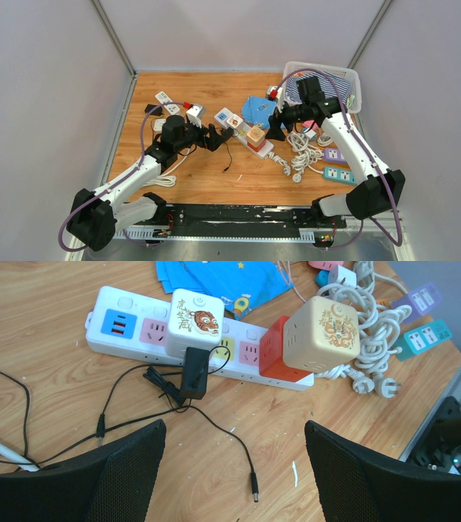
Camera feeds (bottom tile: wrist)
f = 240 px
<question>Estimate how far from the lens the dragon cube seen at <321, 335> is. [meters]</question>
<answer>The depth is 0.213 m.</answer>
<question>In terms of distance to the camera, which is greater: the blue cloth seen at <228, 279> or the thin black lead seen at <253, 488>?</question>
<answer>The blue cloth sits farther back.</answer>
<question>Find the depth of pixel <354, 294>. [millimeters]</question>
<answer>I'd say 381 mm.</answer>
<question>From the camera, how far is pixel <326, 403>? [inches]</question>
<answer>14.9 in, roughly.</answer>
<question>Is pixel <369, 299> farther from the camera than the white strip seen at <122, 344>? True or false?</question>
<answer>True.</answer>
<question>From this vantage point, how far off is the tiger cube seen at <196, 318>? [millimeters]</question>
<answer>About 241 mm.</answer>
